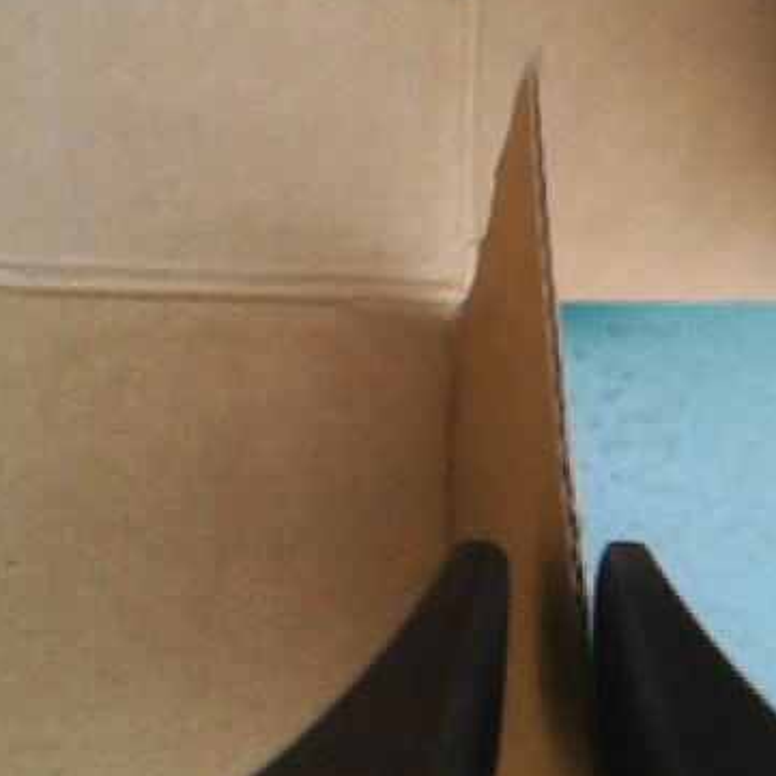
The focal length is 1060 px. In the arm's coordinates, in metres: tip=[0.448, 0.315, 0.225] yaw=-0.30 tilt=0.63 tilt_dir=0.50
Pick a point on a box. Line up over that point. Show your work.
Box: pixel (155, 473)
Where the gripper would land: (285, 520)
Offset right in the picture ≈ -0.026 m
Offset up in the picture ≈ 0.011 m
Picture right, in the arm's axes = (cos(yaw), sin(yaw)) = (cos(-0.30), sin(-0.30)) = (0.955, -0.296)
Picture up, in the arm's axes = (-sin(yaw), cos(yaw)) = (0.296, 0.955)
Move = offset right × picture right + offset up × picture up = -0.026 × (0.955, -0.296) + 0.011 × (0.296, 0.955) = (-0.022, 0.018) m
New position = tip + move = (0.448, 0.315) + (-0.022, 0.018) = (0.426, 0.333) m
Length of the move = √((-0.022)² + 0.018²) = 0.028 m
Lined up before moving (within 0.02 m)? 0.028 ≥ 0.02, so no
